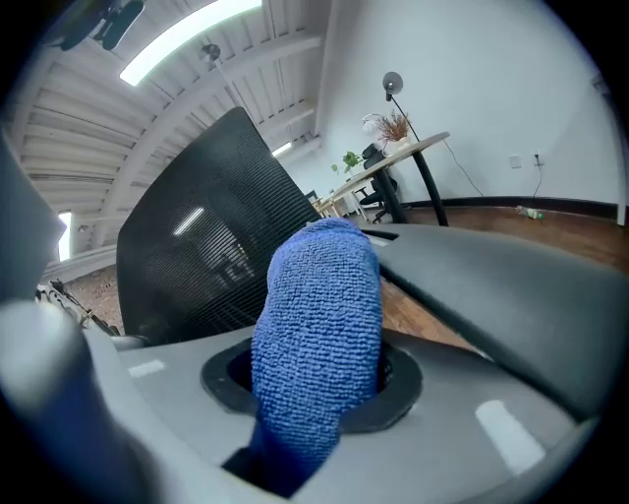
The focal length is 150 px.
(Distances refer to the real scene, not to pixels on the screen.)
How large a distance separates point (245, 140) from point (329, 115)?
3473 millimetres

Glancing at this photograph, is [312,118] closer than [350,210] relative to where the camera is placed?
Yes

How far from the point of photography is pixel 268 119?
2.552 m

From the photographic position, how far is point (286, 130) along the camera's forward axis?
3.282 m

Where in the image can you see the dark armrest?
[491, 286]

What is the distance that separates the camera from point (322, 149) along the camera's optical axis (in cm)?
397.7

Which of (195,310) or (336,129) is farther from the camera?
(336,129)

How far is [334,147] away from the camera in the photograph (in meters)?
3.242

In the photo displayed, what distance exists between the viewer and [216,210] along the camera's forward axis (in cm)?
17.2

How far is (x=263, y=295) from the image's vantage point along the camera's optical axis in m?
0.153

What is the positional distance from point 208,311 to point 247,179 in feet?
0.587

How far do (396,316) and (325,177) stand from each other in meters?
4.654

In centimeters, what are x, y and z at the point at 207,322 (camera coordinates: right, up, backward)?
(-14.1, -10.1, -16.6)

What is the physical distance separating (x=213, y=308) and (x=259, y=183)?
168 millimetres

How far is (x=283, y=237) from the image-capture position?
14.7 centimetres

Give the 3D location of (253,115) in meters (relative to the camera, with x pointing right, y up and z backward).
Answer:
(-1.136, 2.601, -2.229)

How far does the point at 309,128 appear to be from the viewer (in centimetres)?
363.8

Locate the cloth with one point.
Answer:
(319, 335)

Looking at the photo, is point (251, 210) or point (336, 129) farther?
point (336, 129)
